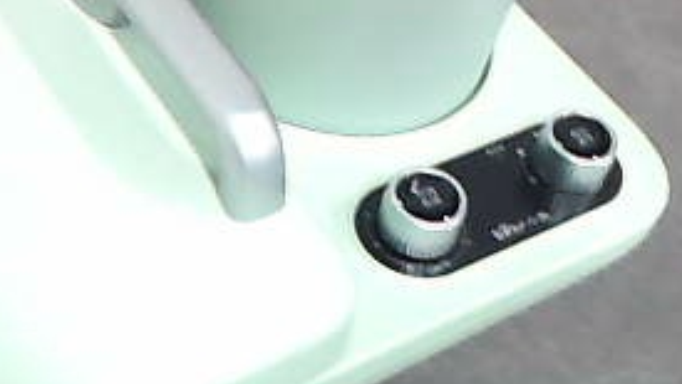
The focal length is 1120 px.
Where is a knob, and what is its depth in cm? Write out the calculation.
Position in the image: (422, 211)
Opposite edges: (421, 169), (421, 258)
Size in the image = 258 - 169 = 89 px
Actual size: about 3.6 cm
Distance = focal length * actual size / size in the image = 1120 * 3.6 / 89 = 45.3 cm
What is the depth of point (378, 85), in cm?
45.8
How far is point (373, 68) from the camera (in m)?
0.450
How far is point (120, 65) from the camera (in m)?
0.433
